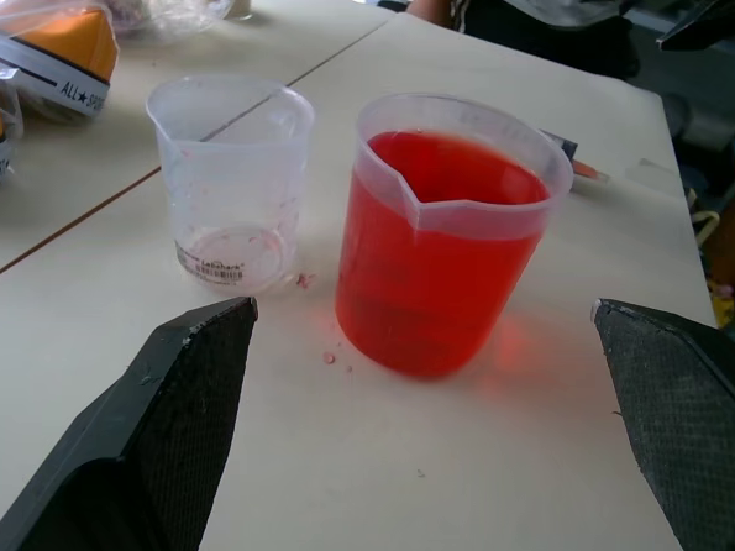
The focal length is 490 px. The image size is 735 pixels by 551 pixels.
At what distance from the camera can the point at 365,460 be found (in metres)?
0.19

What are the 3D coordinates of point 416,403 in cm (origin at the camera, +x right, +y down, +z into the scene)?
(2.2, 5.7, 21.6)

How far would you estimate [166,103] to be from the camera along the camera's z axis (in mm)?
216

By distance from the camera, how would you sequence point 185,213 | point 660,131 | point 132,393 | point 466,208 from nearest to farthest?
point 132,393
point 466,208
point 185,213
point 660,131

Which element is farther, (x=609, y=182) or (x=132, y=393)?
(x=609, y=182)

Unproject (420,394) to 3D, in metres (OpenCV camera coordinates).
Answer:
(0.024, 0.055, 0.220)

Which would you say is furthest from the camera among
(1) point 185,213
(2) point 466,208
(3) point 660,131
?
(3) point 660,131

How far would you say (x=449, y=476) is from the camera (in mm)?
193

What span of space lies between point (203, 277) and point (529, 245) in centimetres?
15.4

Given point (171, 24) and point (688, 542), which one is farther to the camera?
point (171, 24)

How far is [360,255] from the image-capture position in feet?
0.66

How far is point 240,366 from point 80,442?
35 millimetres

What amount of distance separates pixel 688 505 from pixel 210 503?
71 millimetres

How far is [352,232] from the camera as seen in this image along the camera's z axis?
0.20m

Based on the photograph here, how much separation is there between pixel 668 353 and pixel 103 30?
35.3 cm

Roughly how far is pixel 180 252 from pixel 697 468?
0.738ft

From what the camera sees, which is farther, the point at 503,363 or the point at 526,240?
the point at 503,363

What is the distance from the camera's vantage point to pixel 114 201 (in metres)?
0.28

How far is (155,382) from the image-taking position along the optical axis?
0.07 meters

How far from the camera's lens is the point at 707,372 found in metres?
0.07

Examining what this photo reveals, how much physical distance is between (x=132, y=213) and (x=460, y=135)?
18.4cm

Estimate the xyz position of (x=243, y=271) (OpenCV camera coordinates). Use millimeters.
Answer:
(-61, -2, 242)

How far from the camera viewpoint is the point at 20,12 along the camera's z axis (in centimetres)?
27.5
